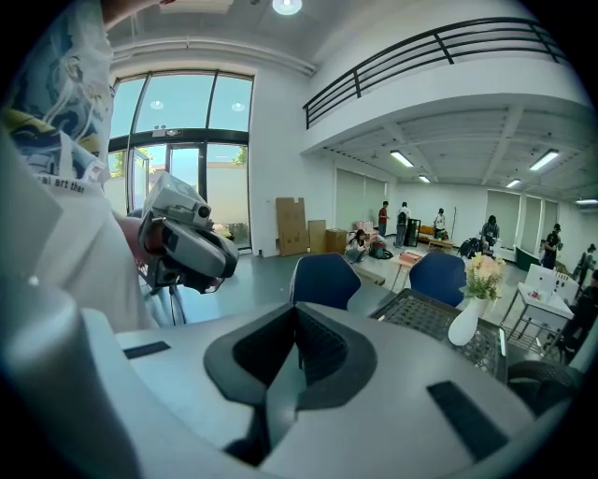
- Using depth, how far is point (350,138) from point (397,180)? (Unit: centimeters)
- 473.9 cm.
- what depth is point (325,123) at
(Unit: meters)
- 2.246 m.
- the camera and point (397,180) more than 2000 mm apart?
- Yes.
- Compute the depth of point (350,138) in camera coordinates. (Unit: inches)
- 105.9 in.
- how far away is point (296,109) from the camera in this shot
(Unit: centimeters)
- 279.5 cm.
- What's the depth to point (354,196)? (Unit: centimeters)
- 454.9 cm.
